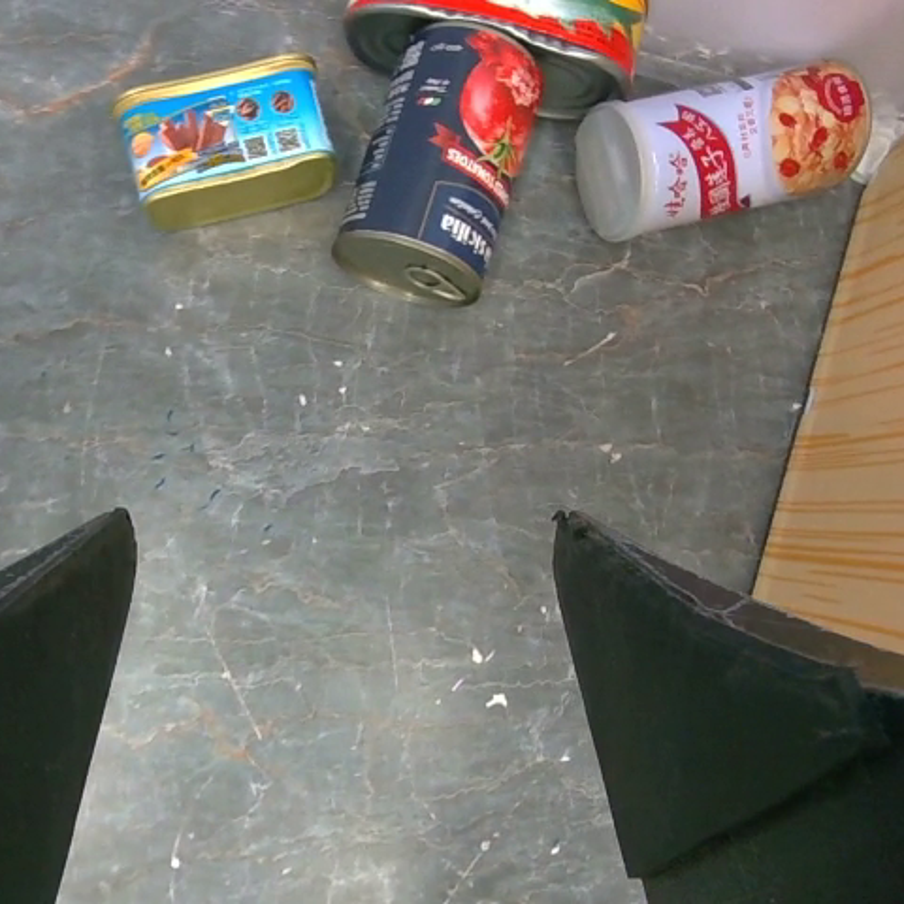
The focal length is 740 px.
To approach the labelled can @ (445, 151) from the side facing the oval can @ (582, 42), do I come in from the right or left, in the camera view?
Right
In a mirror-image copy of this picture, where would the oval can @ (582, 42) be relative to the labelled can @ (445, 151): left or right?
Left
